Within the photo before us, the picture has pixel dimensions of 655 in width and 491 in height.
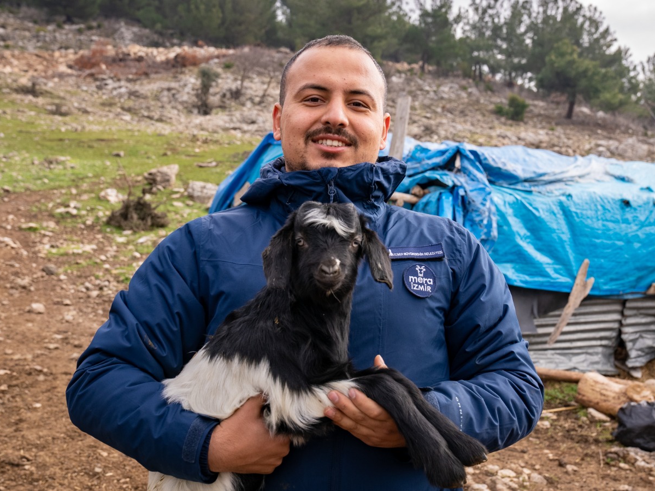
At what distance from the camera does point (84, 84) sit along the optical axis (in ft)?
87.0

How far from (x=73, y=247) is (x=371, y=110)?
7.99 metres

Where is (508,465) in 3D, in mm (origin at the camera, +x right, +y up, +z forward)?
(1676, -2029, 4987)

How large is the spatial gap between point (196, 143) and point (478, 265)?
17.0 m

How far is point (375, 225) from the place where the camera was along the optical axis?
7.12 feet

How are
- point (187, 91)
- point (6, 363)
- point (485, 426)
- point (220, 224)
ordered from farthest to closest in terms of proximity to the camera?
point (187, 91), point (6, 363), point (220, 224), point (485, 426)

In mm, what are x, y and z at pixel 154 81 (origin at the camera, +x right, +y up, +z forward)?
(-8397, 7988, 27485)

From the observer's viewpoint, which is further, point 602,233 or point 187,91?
point 187,91

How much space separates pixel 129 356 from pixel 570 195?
6508 millimetres

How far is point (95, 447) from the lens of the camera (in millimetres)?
4455

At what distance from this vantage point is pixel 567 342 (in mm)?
7487

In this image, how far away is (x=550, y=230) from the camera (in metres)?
6.83

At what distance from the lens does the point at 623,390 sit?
237 inches

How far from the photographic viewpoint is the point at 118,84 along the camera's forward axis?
26720 millimetres

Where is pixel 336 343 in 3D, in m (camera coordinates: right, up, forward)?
(0.03, -0.34, 1.90)

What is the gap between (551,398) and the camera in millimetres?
6630

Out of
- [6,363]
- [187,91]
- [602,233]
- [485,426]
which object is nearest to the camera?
[485,426]

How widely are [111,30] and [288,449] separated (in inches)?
1717

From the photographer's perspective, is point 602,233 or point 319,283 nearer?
point 319,283

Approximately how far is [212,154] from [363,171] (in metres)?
15.2

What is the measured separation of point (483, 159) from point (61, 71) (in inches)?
1056

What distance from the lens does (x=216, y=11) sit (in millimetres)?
38104

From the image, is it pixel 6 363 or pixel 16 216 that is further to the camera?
pixel 16 216
